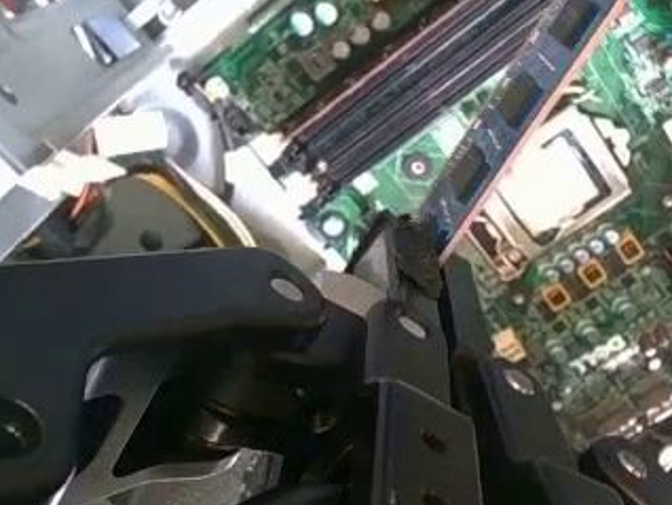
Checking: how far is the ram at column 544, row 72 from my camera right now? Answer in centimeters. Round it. 16 cm
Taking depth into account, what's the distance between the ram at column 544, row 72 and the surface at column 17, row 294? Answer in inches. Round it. 4 in
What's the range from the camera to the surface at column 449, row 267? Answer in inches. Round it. 6 in
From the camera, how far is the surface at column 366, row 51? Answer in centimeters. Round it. 32 cm
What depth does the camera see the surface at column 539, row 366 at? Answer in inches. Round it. 15 in
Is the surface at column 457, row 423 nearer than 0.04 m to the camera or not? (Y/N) N
